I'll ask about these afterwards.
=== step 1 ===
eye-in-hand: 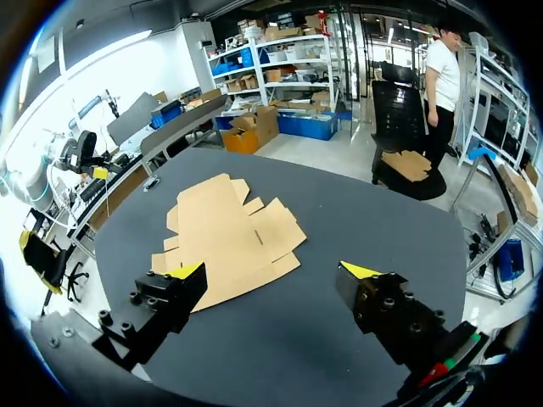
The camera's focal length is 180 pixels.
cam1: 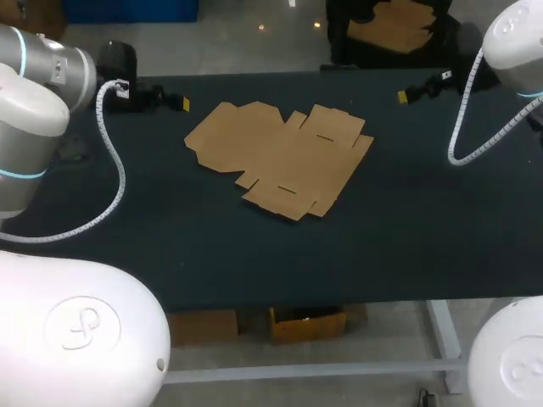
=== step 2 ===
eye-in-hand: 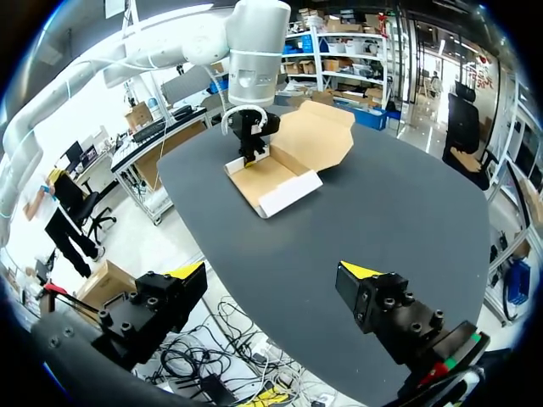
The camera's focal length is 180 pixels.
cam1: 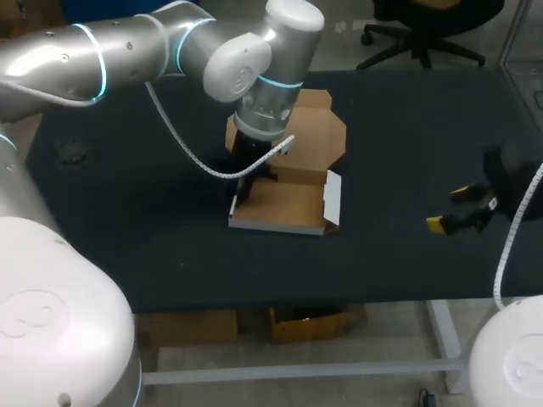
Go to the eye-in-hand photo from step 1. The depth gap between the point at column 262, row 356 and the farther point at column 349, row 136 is 1.89 meters.
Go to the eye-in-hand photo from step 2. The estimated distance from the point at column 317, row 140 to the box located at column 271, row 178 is 0.15 meters.
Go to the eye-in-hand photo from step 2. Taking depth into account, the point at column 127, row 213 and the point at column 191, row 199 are 2.04 meters apart.
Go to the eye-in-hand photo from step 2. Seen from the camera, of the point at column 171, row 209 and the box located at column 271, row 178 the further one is the point at column 171, row 209.
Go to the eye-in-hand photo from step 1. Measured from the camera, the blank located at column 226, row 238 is 0.39 meters away.
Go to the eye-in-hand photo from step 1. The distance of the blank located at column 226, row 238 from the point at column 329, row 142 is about 2.05 meters.
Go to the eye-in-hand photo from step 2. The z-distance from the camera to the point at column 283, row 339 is 0.20 meters.
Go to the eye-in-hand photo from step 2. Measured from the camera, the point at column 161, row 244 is 1.29 meters away.
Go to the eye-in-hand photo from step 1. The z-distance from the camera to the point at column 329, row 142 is 2.07 meters.
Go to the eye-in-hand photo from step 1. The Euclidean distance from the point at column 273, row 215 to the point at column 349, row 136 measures 2.16 meters.
